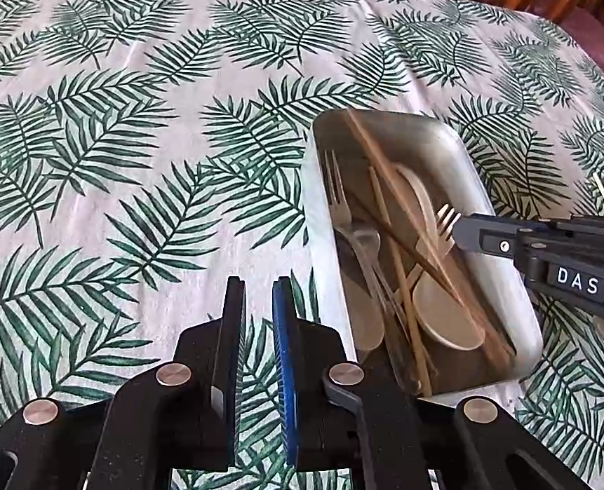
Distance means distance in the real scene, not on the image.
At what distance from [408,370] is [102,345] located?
0.599 ft

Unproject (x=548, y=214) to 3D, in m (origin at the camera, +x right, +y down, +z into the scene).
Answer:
(0.240, -0.022, 0.370)

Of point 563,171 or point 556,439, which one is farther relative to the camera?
point 563,171

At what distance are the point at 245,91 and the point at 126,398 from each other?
0.353 metres

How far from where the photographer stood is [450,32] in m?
0.544

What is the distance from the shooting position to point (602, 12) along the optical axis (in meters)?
1.195

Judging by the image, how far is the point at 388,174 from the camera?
0.335m

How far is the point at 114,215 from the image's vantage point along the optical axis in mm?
283

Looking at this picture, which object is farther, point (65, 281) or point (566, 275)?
point (65, 281)

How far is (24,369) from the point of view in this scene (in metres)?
0.212

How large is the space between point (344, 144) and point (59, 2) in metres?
0.430

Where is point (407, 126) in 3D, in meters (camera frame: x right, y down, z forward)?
(0.085, -0.091, 0.324)

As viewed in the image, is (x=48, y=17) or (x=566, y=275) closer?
(x=566, y=275)

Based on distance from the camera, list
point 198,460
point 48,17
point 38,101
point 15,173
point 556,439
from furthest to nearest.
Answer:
point 48,17
point 38,101
point 15,173
point 556,439
point 198,460

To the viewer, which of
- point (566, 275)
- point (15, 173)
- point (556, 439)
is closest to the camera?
point (566, 275)

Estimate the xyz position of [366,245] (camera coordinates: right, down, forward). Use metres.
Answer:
(0.044, 0.001, 0.296)

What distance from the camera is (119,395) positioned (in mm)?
76

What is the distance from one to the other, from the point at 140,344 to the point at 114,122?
19.5cm

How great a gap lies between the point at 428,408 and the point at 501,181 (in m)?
0.354

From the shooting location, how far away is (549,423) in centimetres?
25.4

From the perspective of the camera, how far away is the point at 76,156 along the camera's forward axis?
0.304 m

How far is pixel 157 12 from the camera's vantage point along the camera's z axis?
0.441 m

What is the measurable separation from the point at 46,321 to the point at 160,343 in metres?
0.074
